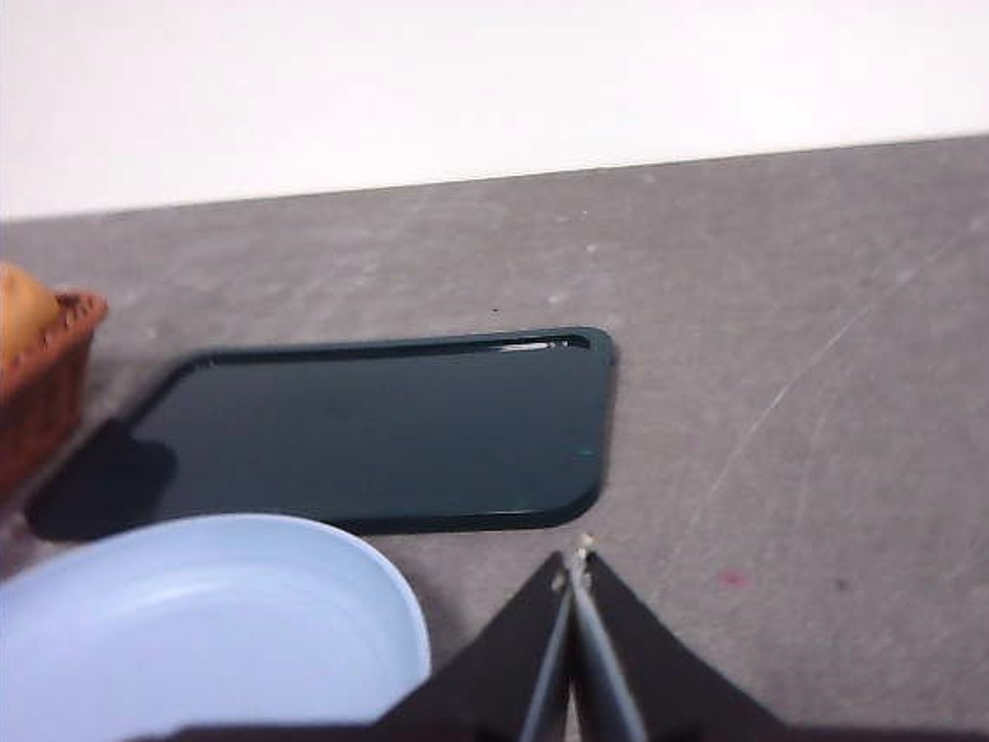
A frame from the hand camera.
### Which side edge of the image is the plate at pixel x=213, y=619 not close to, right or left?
right

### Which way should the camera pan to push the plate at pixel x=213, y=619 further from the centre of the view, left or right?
right

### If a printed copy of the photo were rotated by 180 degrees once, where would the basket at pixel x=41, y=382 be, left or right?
right

